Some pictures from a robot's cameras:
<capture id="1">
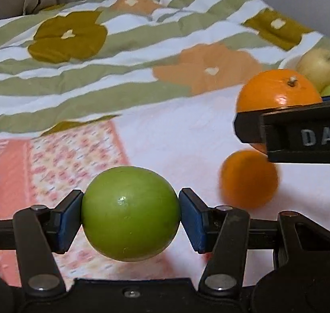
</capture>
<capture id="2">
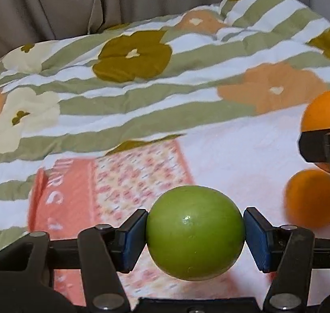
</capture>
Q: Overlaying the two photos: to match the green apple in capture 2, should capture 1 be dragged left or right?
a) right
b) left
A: a)
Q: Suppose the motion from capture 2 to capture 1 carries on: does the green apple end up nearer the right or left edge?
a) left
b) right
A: a)
